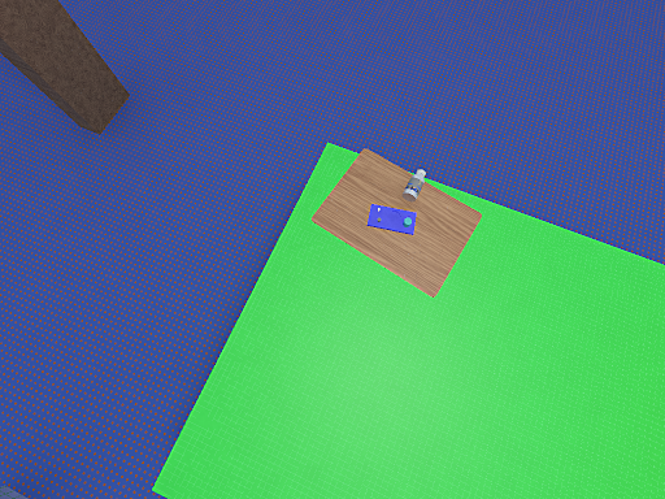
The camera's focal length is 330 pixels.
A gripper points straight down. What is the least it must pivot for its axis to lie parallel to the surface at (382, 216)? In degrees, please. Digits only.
88
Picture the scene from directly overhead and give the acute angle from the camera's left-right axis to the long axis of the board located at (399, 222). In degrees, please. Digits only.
12
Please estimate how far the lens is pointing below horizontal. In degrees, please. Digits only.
72
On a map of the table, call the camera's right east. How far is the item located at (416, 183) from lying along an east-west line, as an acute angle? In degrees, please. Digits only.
62
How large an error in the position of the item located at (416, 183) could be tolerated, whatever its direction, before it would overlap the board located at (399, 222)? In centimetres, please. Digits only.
3.5
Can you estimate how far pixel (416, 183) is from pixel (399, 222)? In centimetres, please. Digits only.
13.6
